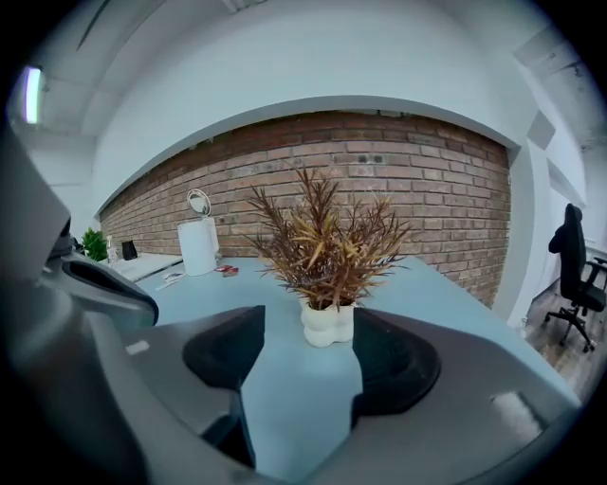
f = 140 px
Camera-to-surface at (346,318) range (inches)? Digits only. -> 7.6
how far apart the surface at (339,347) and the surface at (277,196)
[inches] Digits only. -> 23.7
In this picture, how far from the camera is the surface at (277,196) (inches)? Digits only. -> 24.9
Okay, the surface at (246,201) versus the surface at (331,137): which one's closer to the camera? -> surface at (331,137)
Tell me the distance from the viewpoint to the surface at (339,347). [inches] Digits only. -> 7.9
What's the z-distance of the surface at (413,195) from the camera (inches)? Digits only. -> 21.3
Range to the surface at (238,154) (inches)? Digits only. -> 24.3
